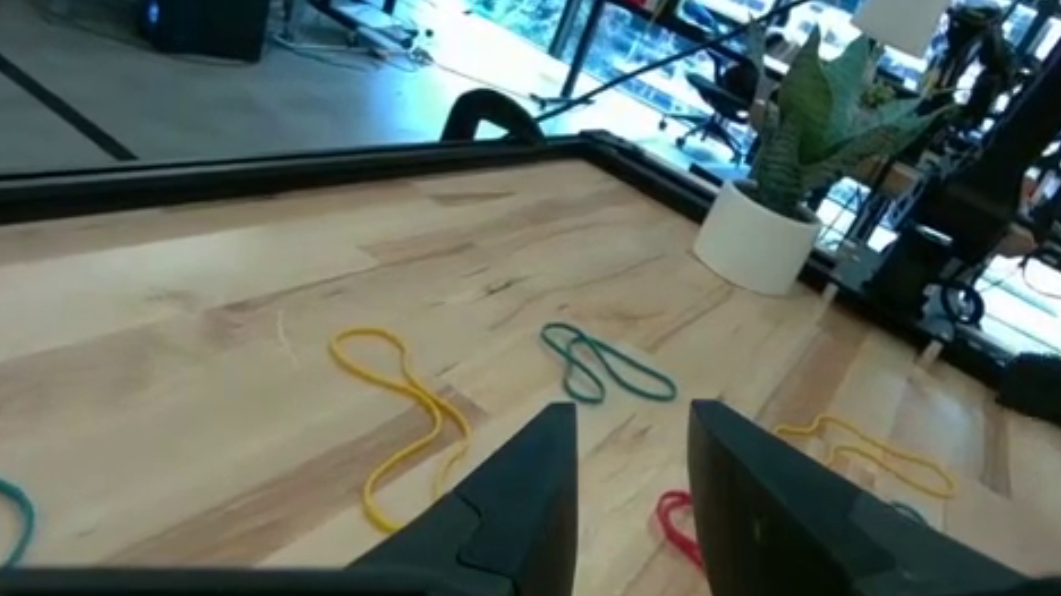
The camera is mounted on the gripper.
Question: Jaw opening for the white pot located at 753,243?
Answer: 9.6 cm

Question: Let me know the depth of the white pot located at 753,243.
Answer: 64.5 cm

